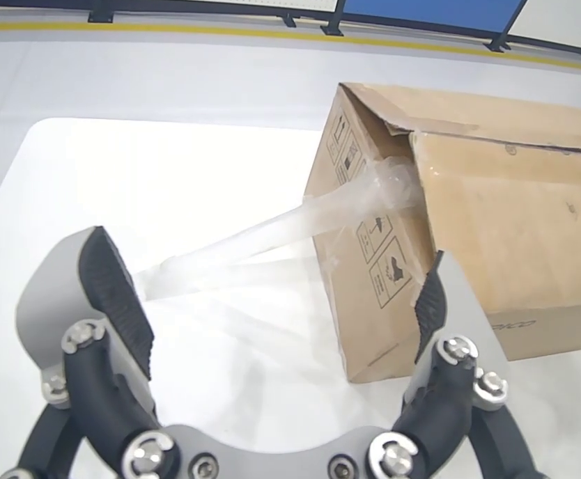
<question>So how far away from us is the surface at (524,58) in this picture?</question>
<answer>97.4 inches.</answer>
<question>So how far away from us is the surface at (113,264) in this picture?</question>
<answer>3.8 inches.</answer>
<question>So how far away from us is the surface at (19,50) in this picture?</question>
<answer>60.1 inches.</answer>
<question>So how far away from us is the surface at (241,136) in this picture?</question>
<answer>19.6 inches.</answer>
